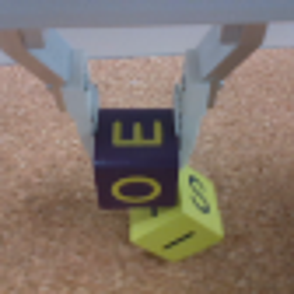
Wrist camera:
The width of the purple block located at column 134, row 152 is 36 mm.
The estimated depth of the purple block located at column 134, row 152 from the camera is 164 mm.
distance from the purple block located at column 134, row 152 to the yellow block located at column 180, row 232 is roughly 49 mm
